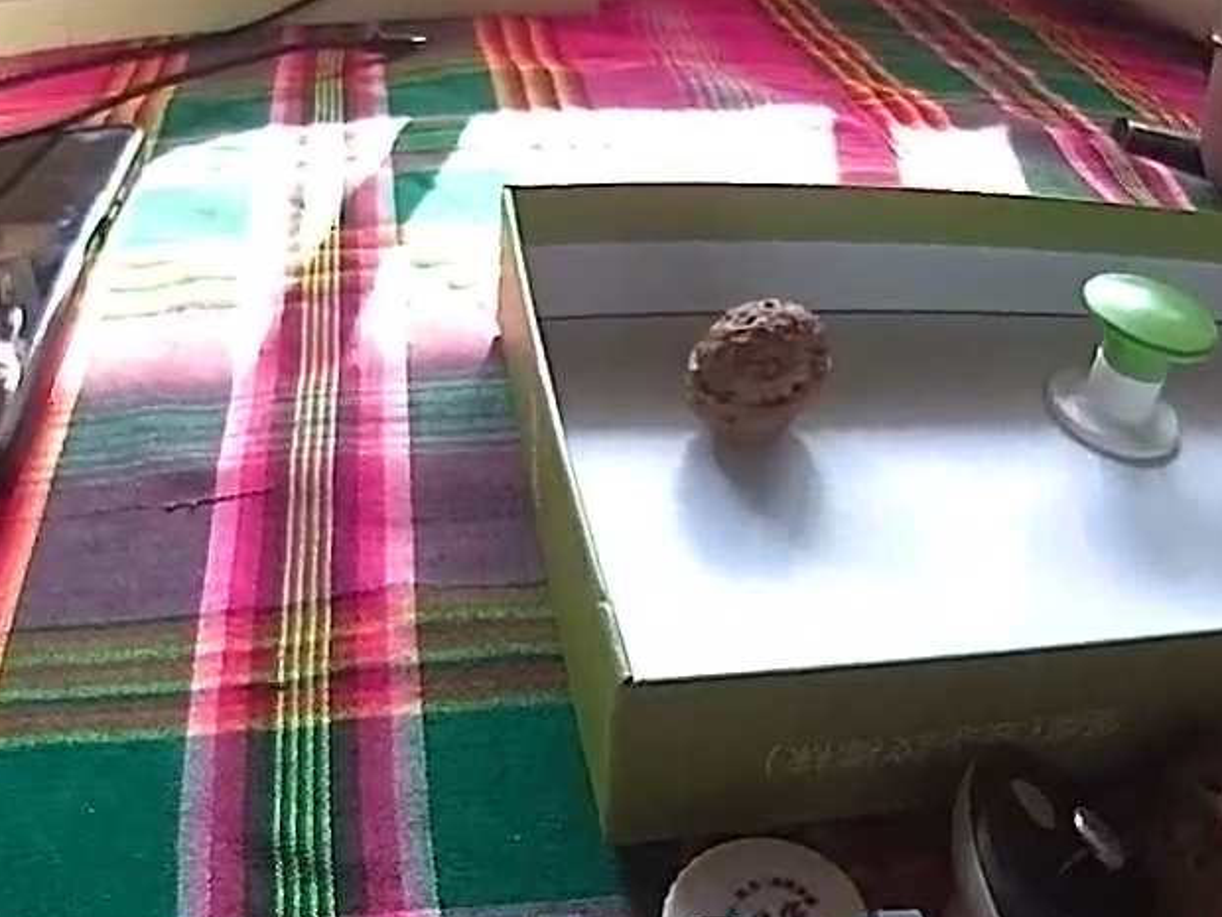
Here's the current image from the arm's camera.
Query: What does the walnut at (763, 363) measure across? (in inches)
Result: 1.2 in
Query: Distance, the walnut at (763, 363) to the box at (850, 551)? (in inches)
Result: 1.6 in
